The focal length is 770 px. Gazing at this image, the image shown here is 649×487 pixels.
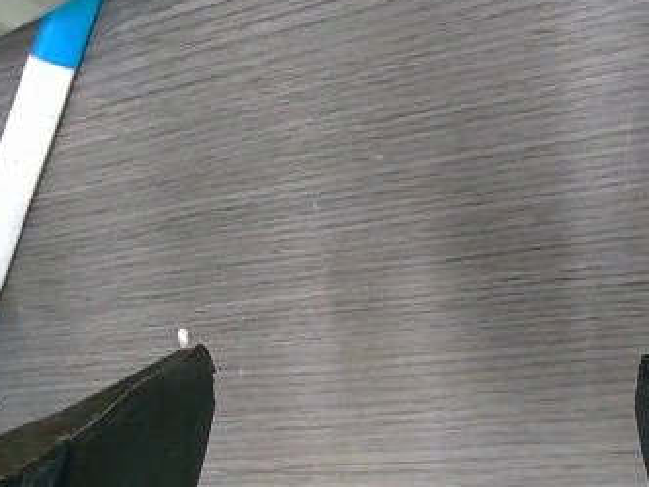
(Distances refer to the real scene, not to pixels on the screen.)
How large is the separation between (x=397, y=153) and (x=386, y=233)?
0.021 metres

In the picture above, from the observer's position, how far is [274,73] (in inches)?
8.30

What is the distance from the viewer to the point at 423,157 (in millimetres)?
195

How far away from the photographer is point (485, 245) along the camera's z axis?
190 mm

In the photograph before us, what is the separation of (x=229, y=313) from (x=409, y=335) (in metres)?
0.055

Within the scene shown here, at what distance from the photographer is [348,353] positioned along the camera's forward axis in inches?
8.29

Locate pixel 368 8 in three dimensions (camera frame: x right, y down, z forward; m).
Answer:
(0.012, -0.059, 0.198)

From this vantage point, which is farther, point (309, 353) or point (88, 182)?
point (88, 182)

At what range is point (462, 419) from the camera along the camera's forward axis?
0.198 metres

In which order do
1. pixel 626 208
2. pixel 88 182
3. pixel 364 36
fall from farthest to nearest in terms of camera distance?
pixel 88 182 → pixel 364 36 → pixel 626 208

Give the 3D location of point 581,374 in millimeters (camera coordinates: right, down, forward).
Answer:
(64, 33, 183)

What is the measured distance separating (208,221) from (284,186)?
2.7 centimetres

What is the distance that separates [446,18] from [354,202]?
0.052m

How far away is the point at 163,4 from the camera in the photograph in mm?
224

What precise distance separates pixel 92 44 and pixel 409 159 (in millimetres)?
103

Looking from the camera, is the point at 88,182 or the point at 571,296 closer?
the point at 571,296

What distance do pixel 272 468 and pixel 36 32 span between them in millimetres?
147

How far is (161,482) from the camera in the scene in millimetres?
127

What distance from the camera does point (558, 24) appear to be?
0.177 metres

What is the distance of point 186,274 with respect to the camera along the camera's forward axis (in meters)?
0.230

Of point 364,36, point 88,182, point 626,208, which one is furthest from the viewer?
point 88,182

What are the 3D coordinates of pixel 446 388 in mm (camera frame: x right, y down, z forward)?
(32, 38, 199)

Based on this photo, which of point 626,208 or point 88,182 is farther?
point 88,182
